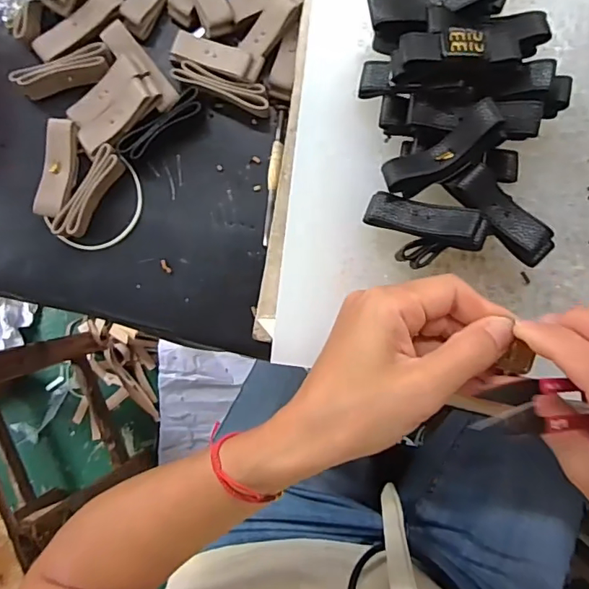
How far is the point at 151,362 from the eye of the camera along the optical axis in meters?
1.04

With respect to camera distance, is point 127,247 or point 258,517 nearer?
point 127,247

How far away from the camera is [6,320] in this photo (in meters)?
1.01

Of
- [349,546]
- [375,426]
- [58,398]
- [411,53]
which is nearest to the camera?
[375,426]

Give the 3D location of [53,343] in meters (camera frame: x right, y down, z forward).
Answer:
(-0.430, 0.088, 0.888)

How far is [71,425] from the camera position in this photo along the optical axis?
1.05 m

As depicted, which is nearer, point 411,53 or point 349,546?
point 411,53

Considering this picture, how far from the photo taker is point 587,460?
222 millimetres

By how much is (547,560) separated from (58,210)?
0.48 meters

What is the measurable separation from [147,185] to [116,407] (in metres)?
0.81

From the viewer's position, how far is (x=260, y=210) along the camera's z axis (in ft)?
1.11

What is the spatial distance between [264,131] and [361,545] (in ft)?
1.08

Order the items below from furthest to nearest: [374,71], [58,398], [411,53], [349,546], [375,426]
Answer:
[58,398]
[349,546]
[374,71]
[411,53]
[375,426]

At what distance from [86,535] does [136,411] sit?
0.81 metres

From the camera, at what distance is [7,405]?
3.498ft

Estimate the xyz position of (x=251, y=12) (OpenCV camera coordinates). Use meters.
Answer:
(-0.029, -0.189, 0.333)

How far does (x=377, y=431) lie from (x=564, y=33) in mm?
254

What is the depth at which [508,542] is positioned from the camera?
0.43 metres

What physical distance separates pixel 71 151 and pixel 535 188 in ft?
0.97

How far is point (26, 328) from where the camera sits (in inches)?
41.04

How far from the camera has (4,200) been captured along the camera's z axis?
349 mm

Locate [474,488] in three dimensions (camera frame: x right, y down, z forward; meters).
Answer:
(0.160, 0.173, 0.451)

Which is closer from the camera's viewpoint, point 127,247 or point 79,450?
point 127,247
